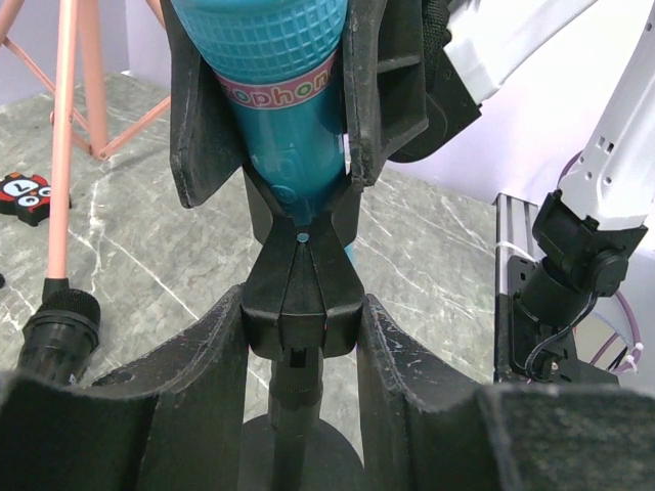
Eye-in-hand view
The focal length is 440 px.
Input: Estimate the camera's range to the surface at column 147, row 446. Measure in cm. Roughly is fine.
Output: ~5 cm
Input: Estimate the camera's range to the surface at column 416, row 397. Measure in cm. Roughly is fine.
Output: ~6 cm
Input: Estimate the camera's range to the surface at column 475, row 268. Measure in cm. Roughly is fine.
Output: ~55 cm
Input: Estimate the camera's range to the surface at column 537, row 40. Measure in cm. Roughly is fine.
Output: ~27 cm
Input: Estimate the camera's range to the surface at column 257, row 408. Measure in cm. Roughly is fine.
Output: ~34 cm
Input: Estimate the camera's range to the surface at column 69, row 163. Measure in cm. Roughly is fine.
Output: ~36 cm
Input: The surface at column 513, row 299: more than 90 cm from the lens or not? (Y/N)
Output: N
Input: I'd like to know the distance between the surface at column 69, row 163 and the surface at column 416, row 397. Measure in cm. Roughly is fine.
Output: ~38 cm
